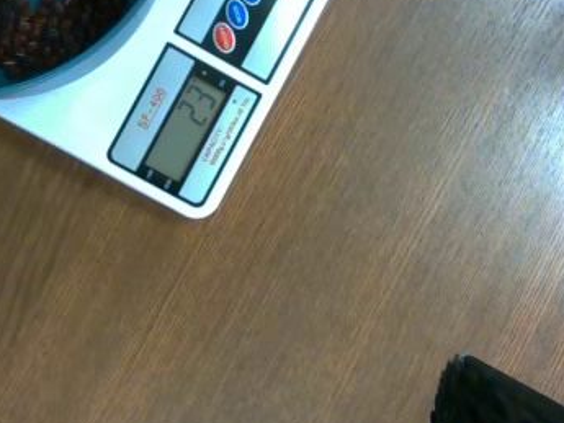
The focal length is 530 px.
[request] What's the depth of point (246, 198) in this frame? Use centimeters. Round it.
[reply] It's roughly 29 centimeters from the lens.
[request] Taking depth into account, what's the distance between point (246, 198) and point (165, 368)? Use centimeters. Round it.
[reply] The distance is about 10 centimeters.
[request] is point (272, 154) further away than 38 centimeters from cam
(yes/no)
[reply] No.
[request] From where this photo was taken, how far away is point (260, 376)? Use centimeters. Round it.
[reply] I'd say 29 centimeters.
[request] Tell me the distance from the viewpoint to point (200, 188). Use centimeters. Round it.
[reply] Roughly 27 centimeters from the viewpoint.
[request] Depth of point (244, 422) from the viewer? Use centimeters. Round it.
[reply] Approximately 29 centimeters.
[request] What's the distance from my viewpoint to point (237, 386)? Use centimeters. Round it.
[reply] I'd say 29 centimeters.
